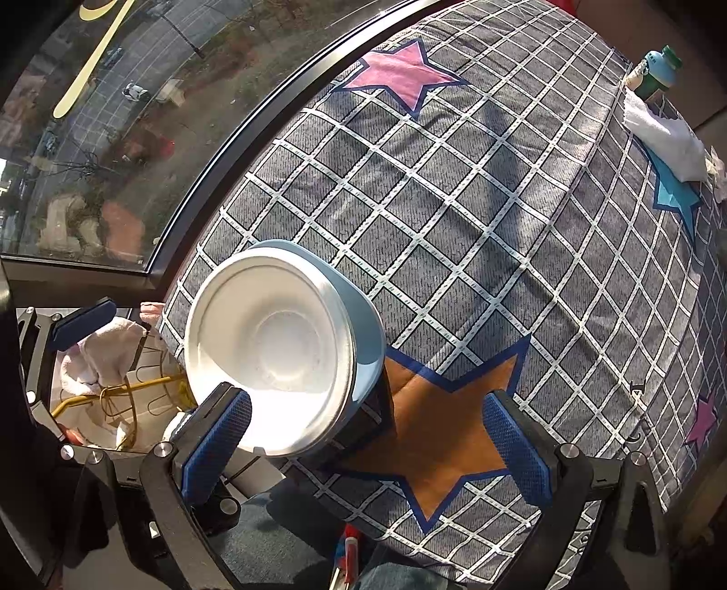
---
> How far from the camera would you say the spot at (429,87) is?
186 mm
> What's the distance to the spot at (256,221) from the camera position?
209 mm
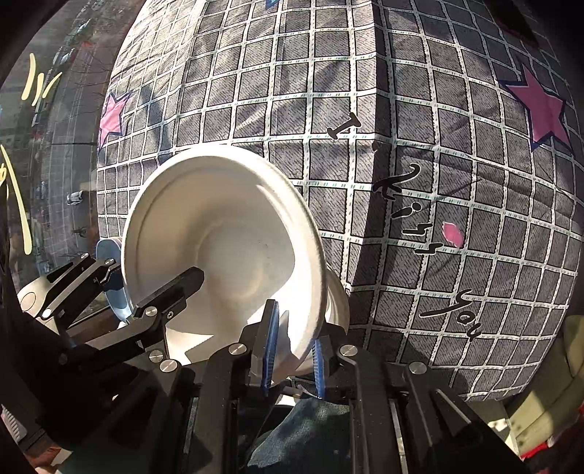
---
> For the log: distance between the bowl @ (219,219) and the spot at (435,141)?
191 mm
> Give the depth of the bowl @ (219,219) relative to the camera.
151 mm
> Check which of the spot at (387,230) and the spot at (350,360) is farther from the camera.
the spot at (387,230)
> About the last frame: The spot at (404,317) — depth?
200 mm
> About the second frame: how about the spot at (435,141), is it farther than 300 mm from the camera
no
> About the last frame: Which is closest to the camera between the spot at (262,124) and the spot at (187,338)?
the spot at (187,338)
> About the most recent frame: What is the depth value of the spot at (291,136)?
193 mm
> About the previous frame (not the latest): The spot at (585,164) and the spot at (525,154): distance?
61 mm
